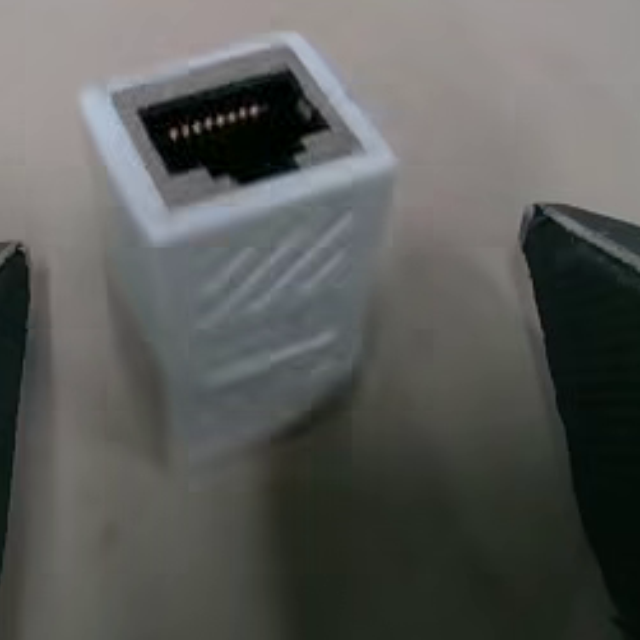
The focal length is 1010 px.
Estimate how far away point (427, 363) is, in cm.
10.3
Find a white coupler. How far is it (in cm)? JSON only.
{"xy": [238, 256], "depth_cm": 8.3}
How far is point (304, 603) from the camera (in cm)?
8.9
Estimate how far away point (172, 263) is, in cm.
8.0
